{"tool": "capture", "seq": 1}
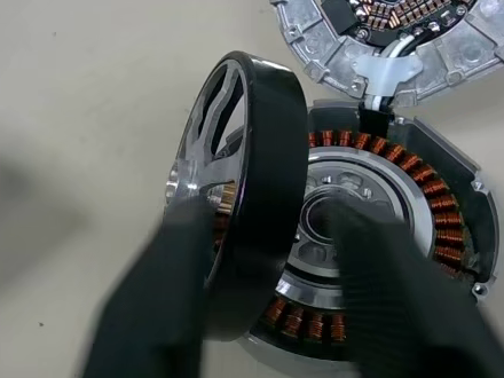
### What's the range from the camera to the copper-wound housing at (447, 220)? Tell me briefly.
Somewhere near 142mm.

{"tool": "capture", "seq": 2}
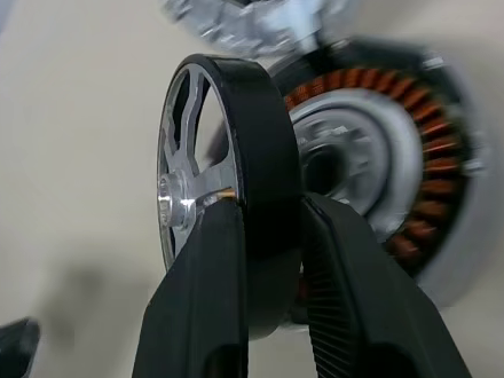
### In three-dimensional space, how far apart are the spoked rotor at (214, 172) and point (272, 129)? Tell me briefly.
Approximately 32mm.

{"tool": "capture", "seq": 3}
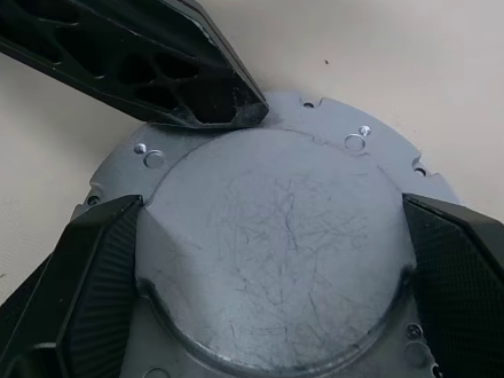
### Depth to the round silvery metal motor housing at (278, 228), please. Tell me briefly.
Somewhere near 95mm.

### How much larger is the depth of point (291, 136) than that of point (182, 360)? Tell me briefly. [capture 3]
Approximately 21mm.

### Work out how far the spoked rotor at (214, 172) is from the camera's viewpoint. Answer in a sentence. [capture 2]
I'd estimate 122mm.

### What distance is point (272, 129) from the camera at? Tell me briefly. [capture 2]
Estimated at 94mm.

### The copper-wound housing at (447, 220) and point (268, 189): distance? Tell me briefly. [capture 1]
Straight line: 79mm.

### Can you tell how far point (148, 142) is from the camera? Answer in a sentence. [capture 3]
That's 107mm.

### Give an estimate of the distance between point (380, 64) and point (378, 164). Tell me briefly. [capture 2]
approx 34mm

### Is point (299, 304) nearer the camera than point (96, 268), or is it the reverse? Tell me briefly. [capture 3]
point (96, 268)

